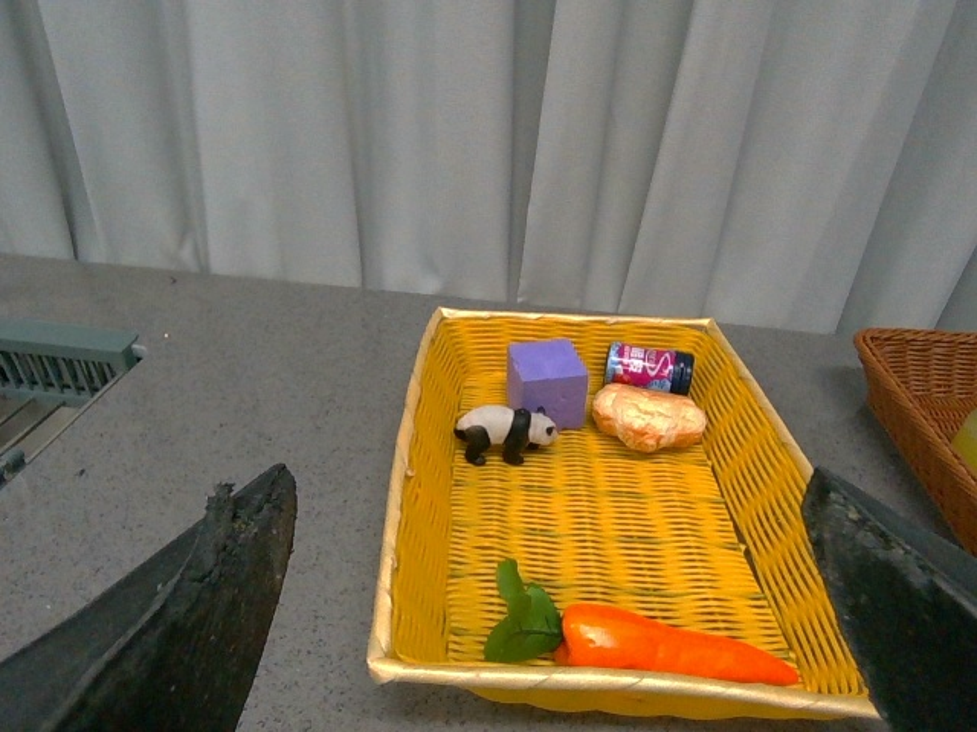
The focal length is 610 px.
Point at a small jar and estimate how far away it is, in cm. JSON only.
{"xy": [657, 369], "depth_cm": 55.3}
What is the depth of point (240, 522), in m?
0.081
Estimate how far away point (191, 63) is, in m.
0.650
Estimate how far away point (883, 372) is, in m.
0.537
